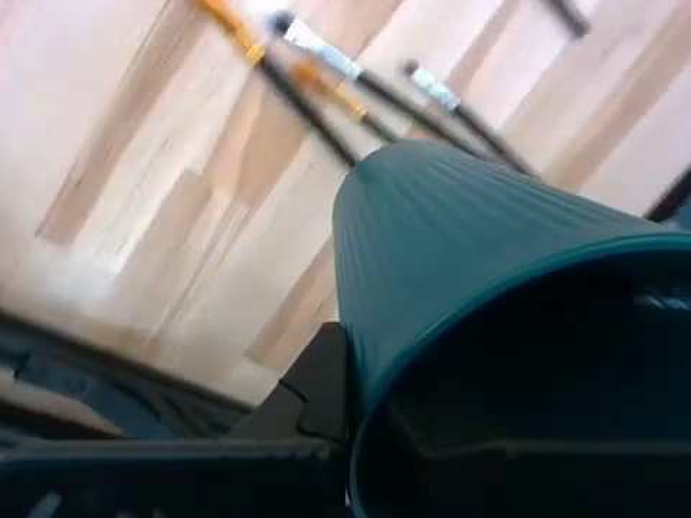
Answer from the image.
Q1. Which is farther out, point (x=389, y=482) or point (x=229, y=222)?
A1. point (x=229, y=222)

Q2. Say the depth of point (x=563, y=82). (in centimetres) Leave out the unit.
A2. 27.6

Q3. Give an estimate of the distance between point (x=563, y=82) and point (x=290, y=262). (in centimetres) Leave out the unit.
A3. 18.6

Q4. distance from camera to point (x=290, y=262) in centimetres? Leave out the unit.
A4. 26.3

